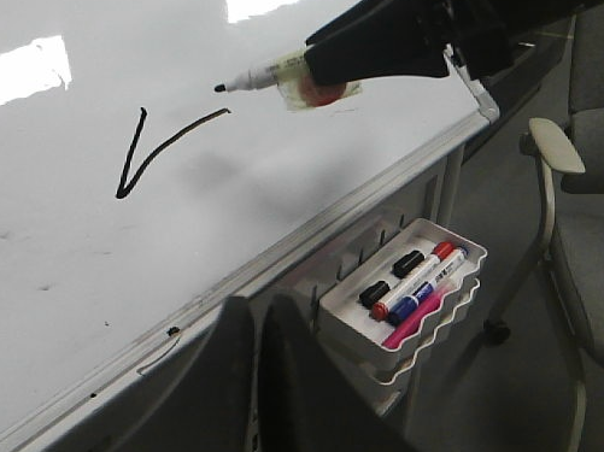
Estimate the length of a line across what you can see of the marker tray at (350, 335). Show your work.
True size ≈ 11.2 cm
Opposite edges: (357, 268), (443, 339)
Apparent size = √((443 - 357)² + (339 - 268)²) = 112 px
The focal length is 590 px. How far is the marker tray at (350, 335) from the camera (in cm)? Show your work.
Depth = focal length × true size / apparent size = 590 × 11.2 / 112 = 59.0 cm
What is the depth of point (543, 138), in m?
1.071
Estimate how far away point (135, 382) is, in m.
0.309
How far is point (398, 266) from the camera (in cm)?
63.2
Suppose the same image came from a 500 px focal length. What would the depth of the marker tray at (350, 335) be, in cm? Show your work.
Depth = focal length × true size / apparent size = 500 × 11.2 / 112 = 50.0 cm
